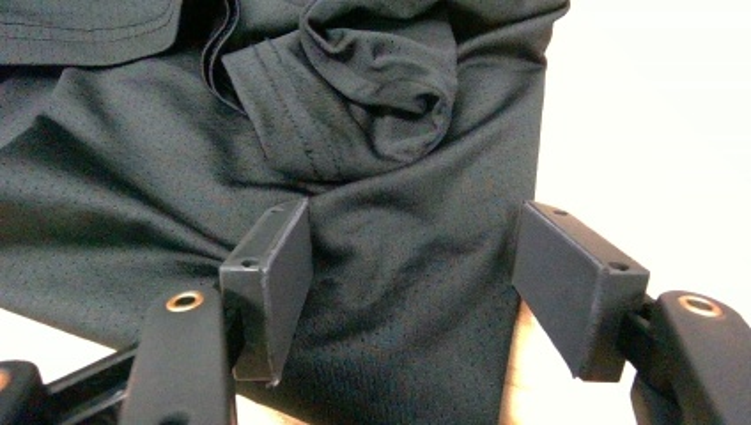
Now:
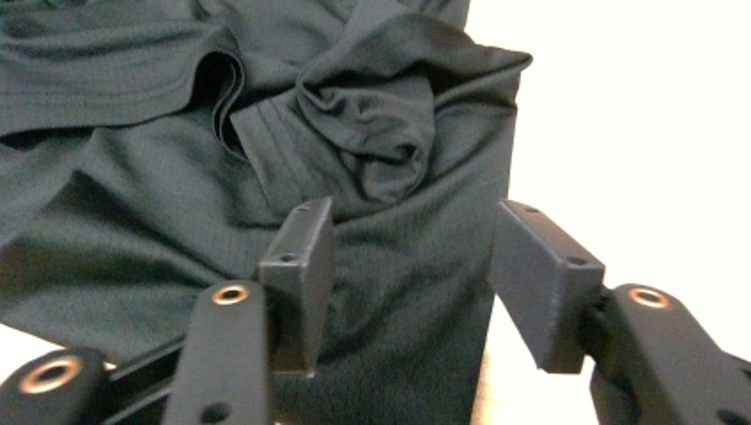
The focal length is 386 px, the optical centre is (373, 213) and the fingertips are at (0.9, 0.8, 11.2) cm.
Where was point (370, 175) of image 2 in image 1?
[382, 131]
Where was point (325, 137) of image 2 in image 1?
[331, 85]
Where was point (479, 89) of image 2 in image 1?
[506, 39]
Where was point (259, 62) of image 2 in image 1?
[258, 0]
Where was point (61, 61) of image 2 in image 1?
out of view
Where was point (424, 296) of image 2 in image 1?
[444, 270]
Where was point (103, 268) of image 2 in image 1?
[71, 227]
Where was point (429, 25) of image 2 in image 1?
out of view
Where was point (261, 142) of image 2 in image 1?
[258, 88]
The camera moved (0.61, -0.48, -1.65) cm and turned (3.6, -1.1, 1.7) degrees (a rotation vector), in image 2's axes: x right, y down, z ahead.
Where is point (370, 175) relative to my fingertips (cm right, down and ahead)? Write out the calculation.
Match in image 1: (382, 131)
Lens distortion: small
With the camera's turn undone = (382, 131) rotated by (-3.6, 1.1, -1.7) degrees = (387, 156)
Disparity in y = 156 - 175 = -19 px
Pixels from centre = 156 - 213 = -57 px
Depth = (focal length × move down - pixels from centre × move ahead) / disparity = (386 × (-0.48) - (-57) × (-1.65)) / (-19) = (-185.28 - 94.05) / (-19) = -279.33 / (-19) = 14.7 cm
Right of the camera = (x - centre x) × depth / focal length = (370 - 373) × 14.7 / 386 = -0.1 cm
Down from the camera = (y - centre y) × depth / focal length = (175 - 213) × 14.7 / 386 = -1.4 cm
From the fingertips = (right, down, depth) - fingertips = (-0.1, -1.4, 14.7) - (0.9, 0.8, 11.2) = (-1.0, -2.2, 3.5) cm
Would the fingertips close on that exact spot? no
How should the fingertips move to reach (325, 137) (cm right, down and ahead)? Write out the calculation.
Match in image 1: (331, 85)
Lens distortion: small
With the camera's turn undone = (331, 85) rotated by (-3.6, 1.1, -1.7) degrees = (336, 113)
Disparity in y = 113 - 137 = -24 px
Pixels from centre = 113 - 213 = -100 px
Depth = (focal length × move down - pixels from centre × move ahead) / disparity = (386 × (-0.48) - (-100) × (-1.65)) / (-24) = (-185.28 - 165) / (-24) = -350.28 / (-24) = 14.6 cm
Right of the camera = (x - centre x) × depth / focal length = (325 - 373) × 14.6 / 386 = -1.8 cm
Down from the camera = (y - centre y) × depth / focal length = (137 - 213) × 14.6 / 386 = -2.9 cm
From the fingertips = (right, down, depth) - fingertips = (-1.8, -2.9, 14.6) - (0.9, 0.8, 11.2) = (-2.7, -3.7, 3.4) cm
Would the fingertips close on that exact spot? no
